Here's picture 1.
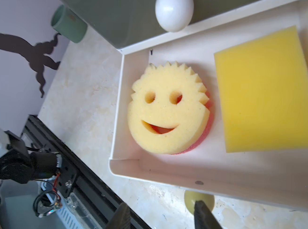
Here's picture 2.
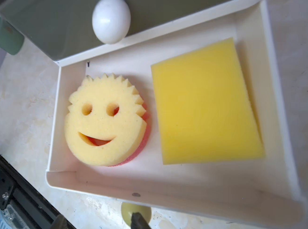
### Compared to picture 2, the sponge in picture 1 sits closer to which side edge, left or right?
right

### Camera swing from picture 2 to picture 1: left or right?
left

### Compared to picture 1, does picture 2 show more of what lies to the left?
no

